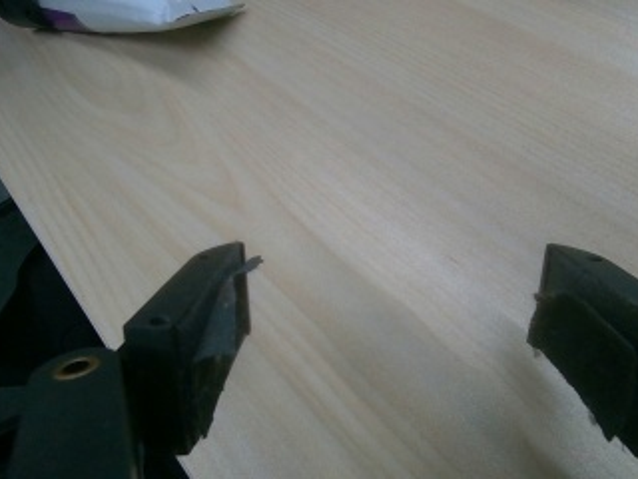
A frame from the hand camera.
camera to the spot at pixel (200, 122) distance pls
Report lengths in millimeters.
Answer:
187 mm
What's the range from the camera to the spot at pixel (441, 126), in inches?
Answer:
6.2 in
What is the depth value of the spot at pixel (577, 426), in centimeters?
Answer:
10.7 cm
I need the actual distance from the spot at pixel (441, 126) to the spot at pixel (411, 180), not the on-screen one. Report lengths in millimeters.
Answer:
26 mm
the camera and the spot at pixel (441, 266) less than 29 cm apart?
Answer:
Yes
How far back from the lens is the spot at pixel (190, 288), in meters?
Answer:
0.078 m
